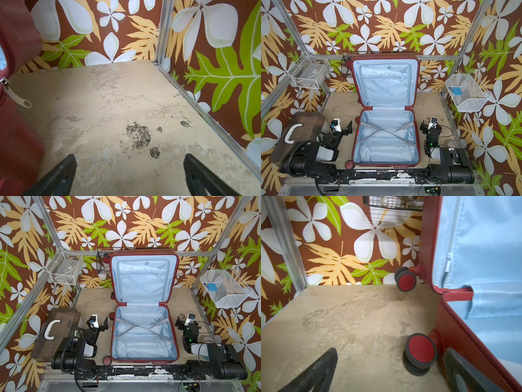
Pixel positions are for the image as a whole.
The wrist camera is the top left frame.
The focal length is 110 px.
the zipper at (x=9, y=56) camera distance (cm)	12.7
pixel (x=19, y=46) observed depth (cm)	14.1
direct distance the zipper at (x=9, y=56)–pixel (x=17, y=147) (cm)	10.2
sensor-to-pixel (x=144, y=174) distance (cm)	17.4
